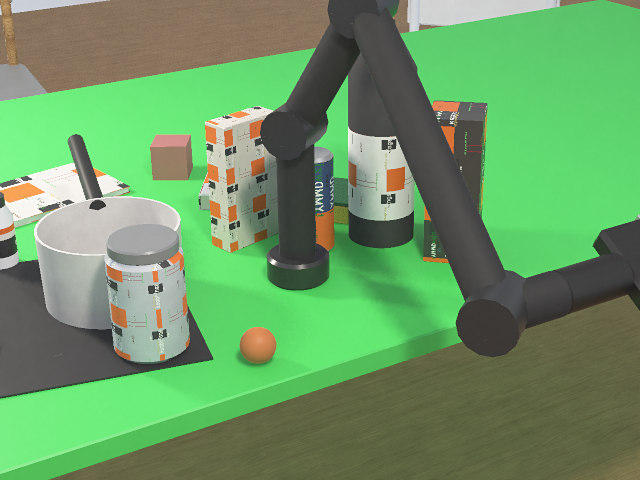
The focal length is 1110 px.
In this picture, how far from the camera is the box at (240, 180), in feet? 4.7ft
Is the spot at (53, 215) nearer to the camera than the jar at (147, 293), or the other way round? the jar at (147, 293)
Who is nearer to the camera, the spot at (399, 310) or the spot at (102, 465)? the spot at (399, 310)
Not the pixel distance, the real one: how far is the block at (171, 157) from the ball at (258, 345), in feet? 1.9ft
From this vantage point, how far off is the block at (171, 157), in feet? 5.5ft
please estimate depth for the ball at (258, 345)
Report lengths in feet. 3.9ft
